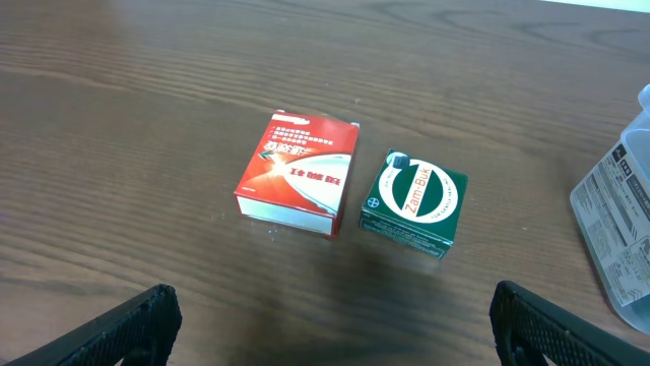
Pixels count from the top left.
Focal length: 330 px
What's the distance from my viewpoint to the container @ 610,201 in cm?
Estimated at 21.5 centimeters.
How far in front of the end effector tip, along its axis, is the dark green ointment box @ 413,201 in cm?
Still 12.7 centimeters.
Give me the side offset to the dark green ointment box @ 413,201, measured from the fingertips. (Unit: cm)
Maybe 5.9 centimeters right.
